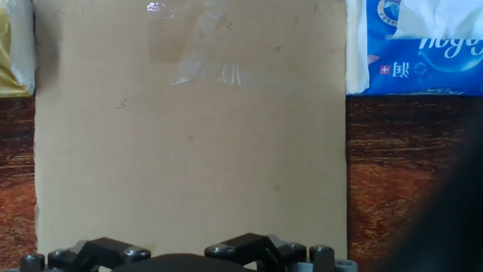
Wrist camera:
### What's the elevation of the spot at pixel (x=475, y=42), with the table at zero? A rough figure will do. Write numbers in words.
fifty-six millimetres

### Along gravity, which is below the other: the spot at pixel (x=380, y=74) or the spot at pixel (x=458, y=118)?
the spot at pixel (x=458, y=118)

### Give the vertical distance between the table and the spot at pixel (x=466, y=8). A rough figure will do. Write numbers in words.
fifty-three millimetres

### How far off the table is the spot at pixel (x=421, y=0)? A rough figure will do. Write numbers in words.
forty-three millimetres

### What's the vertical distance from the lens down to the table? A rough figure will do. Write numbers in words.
four hundred seventeen millimetres

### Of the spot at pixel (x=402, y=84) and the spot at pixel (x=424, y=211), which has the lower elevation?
the spot at pixel (x=424, y=211)

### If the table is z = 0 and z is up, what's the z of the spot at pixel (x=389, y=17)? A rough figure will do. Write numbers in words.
forty-five millimetres

